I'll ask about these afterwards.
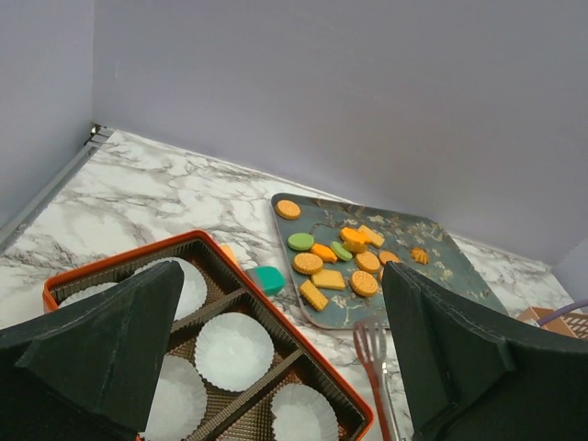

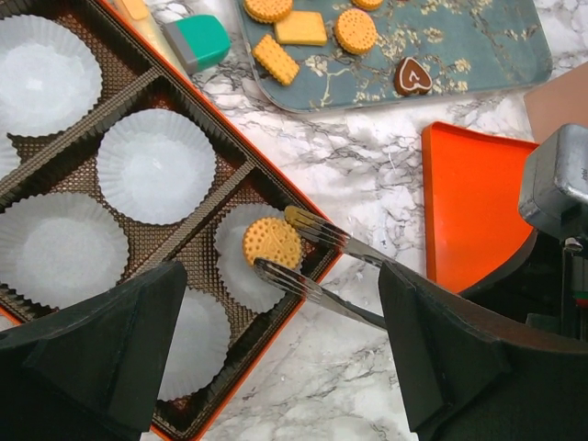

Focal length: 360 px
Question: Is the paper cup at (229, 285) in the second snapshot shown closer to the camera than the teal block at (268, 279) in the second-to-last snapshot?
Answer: yes

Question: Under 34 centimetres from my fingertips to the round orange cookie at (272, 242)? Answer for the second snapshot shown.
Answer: yes

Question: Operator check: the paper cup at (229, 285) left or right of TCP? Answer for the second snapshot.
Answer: left

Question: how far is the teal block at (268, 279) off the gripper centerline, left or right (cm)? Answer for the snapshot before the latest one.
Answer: left by 3.4

